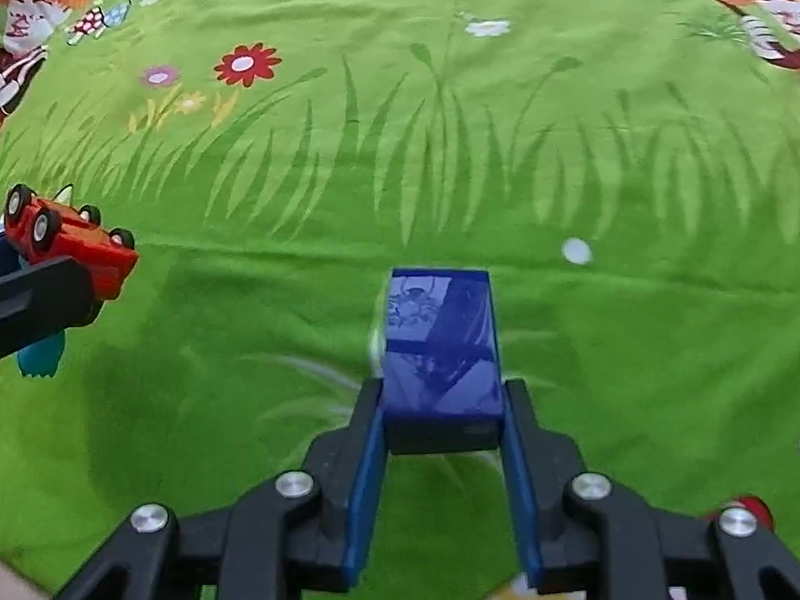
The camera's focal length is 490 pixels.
real length of the dark blue block at pixel (440,400)? Round it. -> Roughly 5 cm
What is the true 3D distance from the dark blue block at pixel (440,400) to the red toy car at pixel (41,226)? Round it. -> Roughly 12 cm
the dark blue block at pixel (440,400), width
Round it. -> Roughly 3 cm
Quick one: depth of the red toy car? Round it. -> Roughly 10 cm
